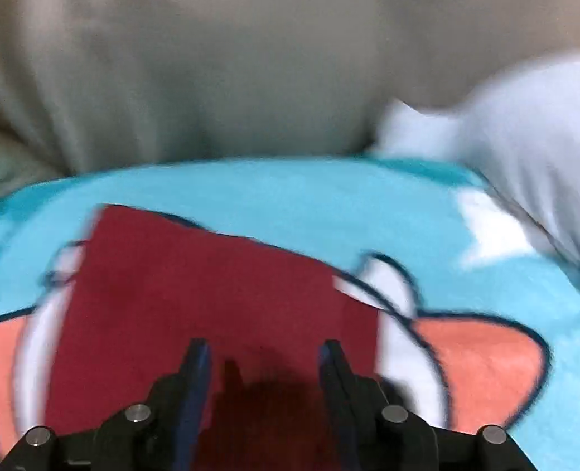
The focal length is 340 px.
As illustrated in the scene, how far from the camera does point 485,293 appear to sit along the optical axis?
22.8 cm

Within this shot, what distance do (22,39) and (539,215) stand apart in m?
0.489

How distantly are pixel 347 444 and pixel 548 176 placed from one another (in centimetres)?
24.2

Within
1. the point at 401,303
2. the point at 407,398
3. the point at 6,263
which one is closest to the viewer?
the point at 407,398

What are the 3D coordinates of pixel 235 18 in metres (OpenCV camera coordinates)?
(-0.039, -0.170, 0.226)

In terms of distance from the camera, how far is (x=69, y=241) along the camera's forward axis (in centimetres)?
29.3

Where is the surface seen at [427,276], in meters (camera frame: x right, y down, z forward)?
(0.103, 0.029, 0.241)

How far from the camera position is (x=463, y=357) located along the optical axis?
0.673 feet

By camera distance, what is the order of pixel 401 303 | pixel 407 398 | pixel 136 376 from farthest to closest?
1. pixel 401 303
2. pixel 407 398
3. pixel 136 376

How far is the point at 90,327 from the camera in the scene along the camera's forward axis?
0.188 meters

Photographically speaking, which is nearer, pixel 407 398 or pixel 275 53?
pixel 407 398

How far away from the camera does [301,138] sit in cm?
34.7

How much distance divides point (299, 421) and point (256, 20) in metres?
0.268

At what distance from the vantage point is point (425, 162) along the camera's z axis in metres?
0.296

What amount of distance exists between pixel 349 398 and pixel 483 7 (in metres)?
0.290

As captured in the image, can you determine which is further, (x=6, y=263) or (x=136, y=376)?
(x=6, y=263)

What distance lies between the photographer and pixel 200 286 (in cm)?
19.2

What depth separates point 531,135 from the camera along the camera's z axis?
0.678 feet

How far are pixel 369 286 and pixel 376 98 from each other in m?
0.182

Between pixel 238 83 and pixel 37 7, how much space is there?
212 millimetres

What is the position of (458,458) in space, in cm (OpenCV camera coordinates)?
(4.2, 5.2, 6.2)

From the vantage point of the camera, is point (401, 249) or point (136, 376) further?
point (401, 249)

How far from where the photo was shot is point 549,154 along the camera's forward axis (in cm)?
19.6
